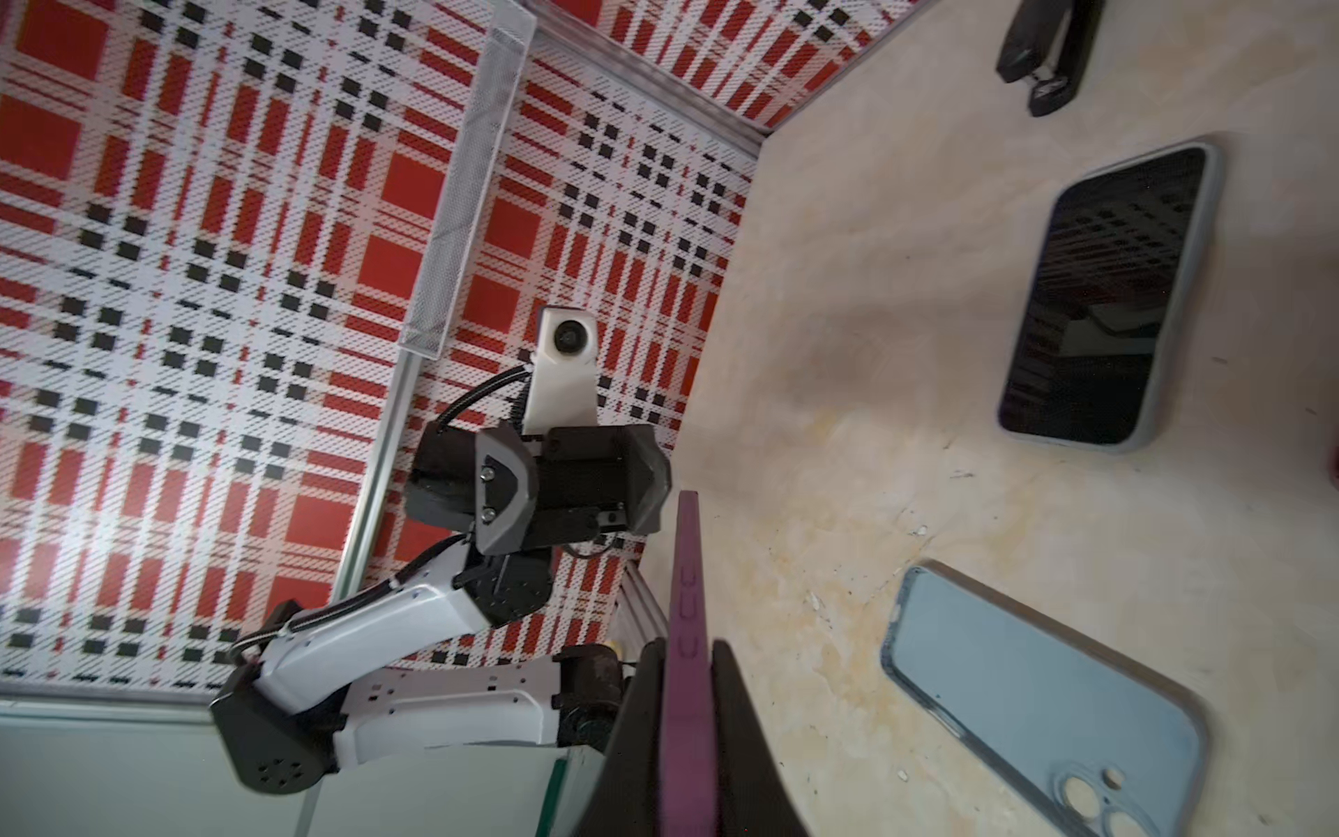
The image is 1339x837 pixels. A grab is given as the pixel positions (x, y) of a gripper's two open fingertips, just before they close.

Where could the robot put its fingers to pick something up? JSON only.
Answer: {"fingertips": [[1019, 310], [1216, 291]]}

